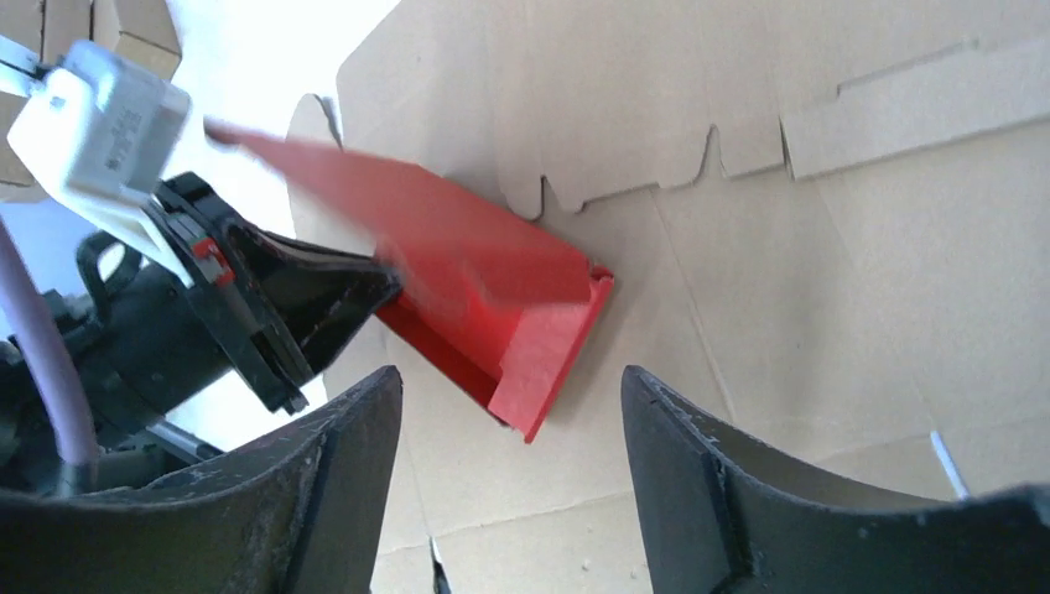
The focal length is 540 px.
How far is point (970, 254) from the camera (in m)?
0.17
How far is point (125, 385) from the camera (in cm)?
19.7
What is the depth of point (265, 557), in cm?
6.8
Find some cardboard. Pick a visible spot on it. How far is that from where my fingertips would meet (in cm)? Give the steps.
Where the fingertips would meet: at (511, 374), depth ≈ 14.9 cm
Cardboard: at (971, 93), depth ≈ 17.0 cm
Forward = object depth − fingertip depth = 17.0 − 14.9 = 2.1 cm
Right of the fingertips ≈ 14.7 cm
Down from the fingertips ≈ -8.7 cm
Total distance = √(forward² + right² + down²) = √(2.1² + 14.7² + (-8.7)²) = 17.2 cm
